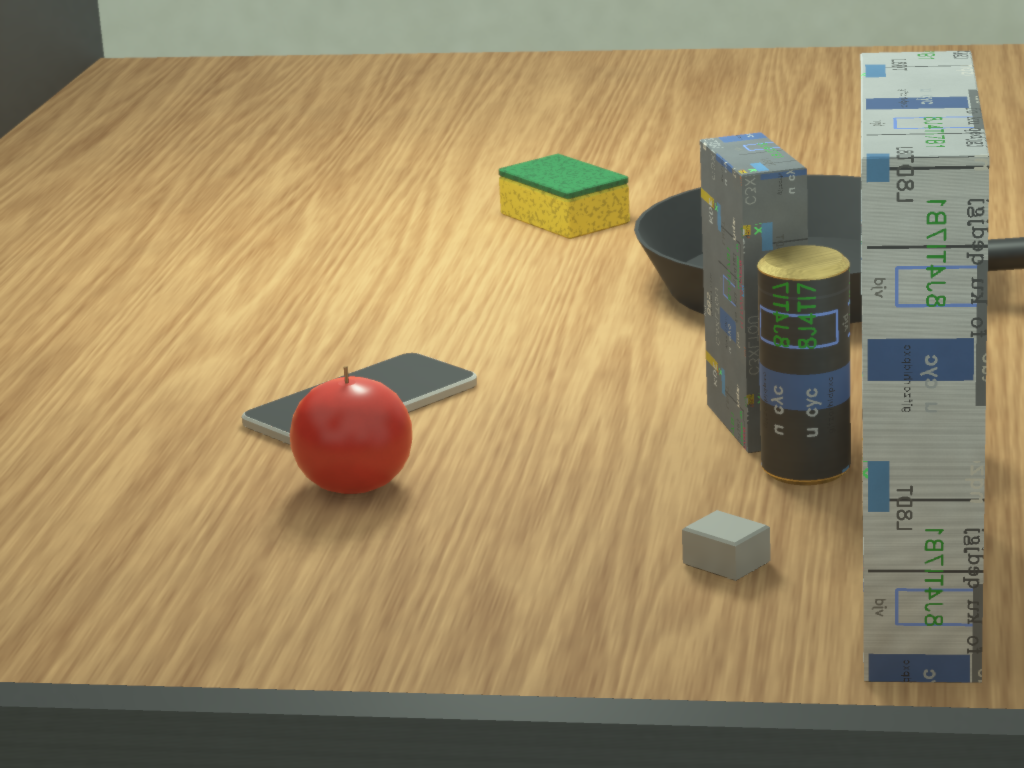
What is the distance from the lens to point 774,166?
1.495 meters

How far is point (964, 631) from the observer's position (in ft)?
4.093

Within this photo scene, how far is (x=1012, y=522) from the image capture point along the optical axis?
143.2 cm

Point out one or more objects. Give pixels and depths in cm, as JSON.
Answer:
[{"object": "sponge", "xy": [564, 195], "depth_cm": 194.7}]

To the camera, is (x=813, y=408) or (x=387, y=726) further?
(x=813, y=408)

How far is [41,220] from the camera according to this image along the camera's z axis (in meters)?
2.082

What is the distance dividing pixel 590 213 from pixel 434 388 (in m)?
0.355

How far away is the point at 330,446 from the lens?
1.483 metres

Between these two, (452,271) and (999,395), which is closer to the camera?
(999,395)

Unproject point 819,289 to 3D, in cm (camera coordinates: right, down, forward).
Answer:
(17.5, -5.4, 144.8)

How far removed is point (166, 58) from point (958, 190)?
154.9cm

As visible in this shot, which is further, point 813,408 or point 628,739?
point 813,408

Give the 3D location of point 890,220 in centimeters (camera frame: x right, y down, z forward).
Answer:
(17.5, -7.6, 117.6)

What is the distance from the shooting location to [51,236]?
2039mm

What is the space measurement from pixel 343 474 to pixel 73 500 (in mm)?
173

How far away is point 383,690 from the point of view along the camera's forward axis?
4.213 ft

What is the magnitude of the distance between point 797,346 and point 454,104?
0.954m

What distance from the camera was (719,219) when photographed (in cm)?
153.9
